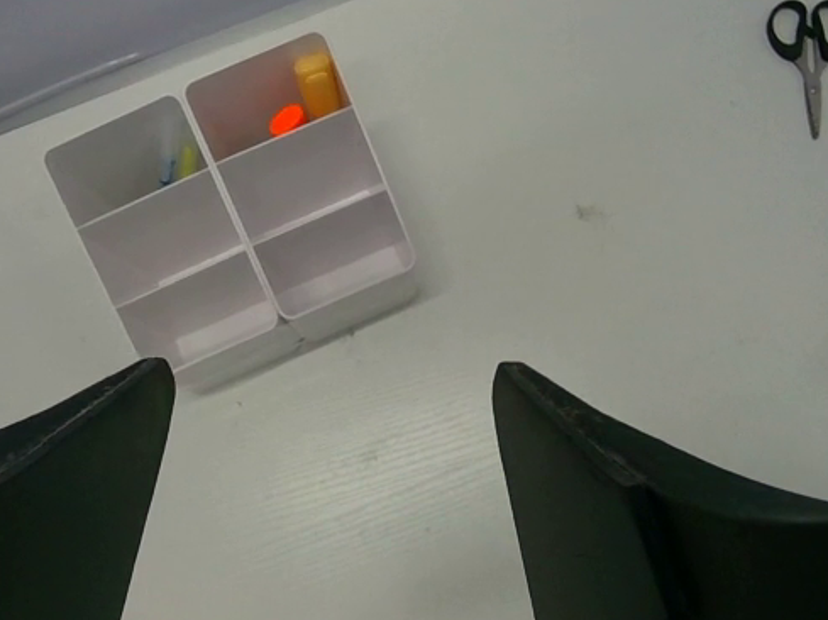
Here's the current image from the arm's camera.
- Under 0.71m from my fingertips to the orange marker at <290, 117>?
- Yes
